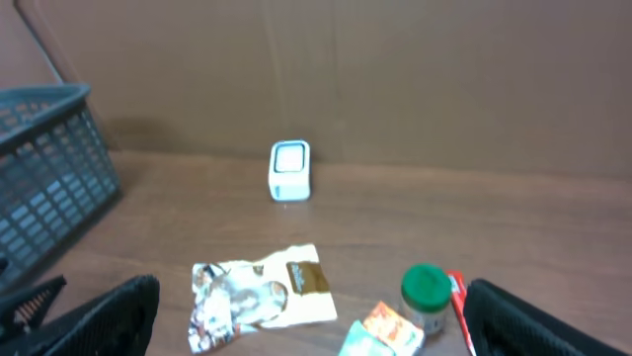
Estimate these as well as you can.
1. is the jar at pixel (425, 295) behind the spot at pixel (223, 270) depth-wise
No.
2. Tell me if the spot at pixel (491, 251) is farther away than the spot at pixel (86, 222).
No.
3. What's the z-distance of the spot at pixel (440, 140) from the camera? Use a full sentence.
Judging by eye, the spot at pixel (440, 140) is 28.2 in from the camera.
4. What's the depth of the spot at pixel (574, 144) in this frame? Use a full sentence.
The spot at pixel (574, 144) appears at a camera distance of 25.1 in.
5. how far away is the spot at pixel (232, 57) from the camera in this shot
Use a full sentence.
The camera is separated from the spot at pixel (232, 57) by 29.1 in.
